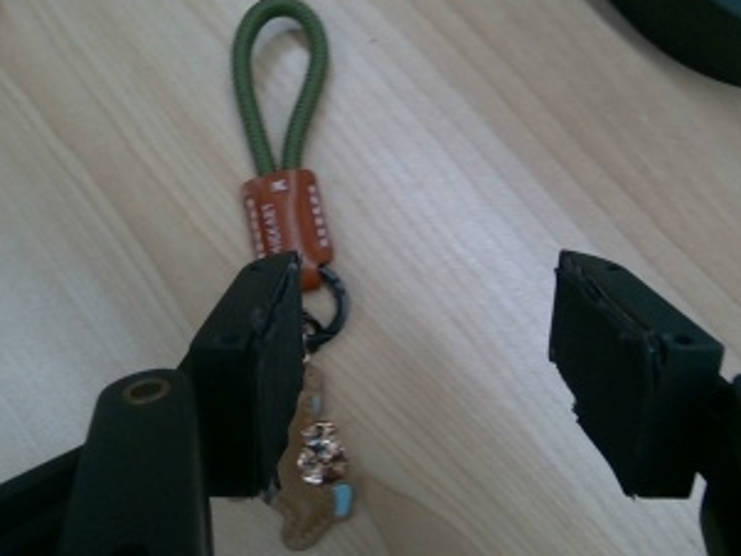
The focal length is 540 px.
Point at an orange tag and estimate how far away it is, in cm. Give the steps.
Position in the image: (281, 193)
Edges: (254, 239), (324, 223)
Size in pixels = √((324 − 254)² + (239 − 223)²) = 72 px
Physical size ≈ 2.4 cm
Distance = focal length × physical size ÷ size in pixels = 540 × 2.4 ÷ 72 = 18.0 cm
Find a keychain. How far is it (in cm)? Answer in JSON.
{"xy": [313, 495], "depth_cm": 16.8}
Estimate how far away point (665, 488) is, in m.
0.073
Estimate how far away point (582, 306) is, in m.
0.086
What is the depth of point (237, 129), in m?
0.192
